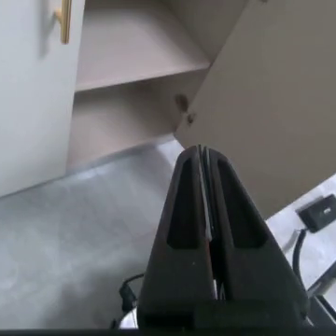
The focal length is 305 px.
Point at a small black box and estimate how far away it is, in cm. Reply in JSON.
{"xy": [321, 210], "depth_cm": 122.1}
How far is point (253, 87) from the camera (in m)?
0.712
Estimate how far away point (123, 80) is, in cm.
63.8
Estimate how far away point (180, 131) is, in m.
0.949
